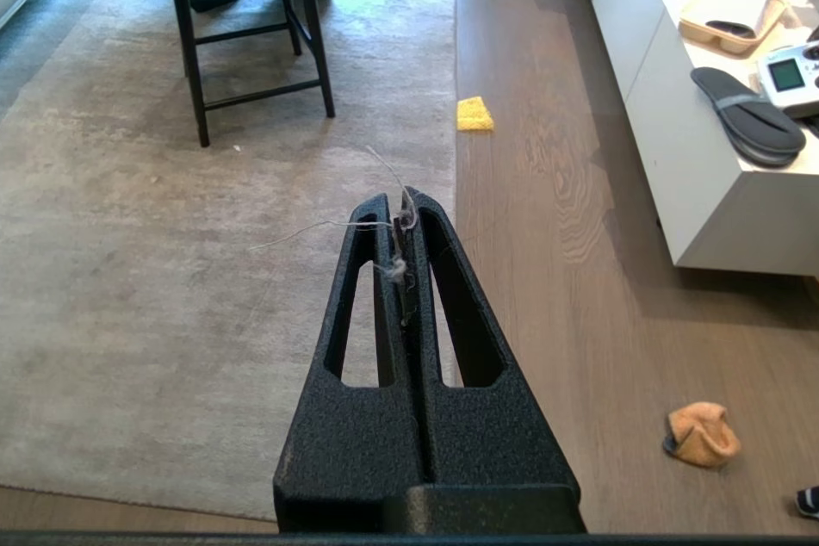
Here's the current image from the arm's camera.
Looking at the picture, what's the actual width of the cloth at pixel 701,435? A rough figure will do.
13 centimetres.

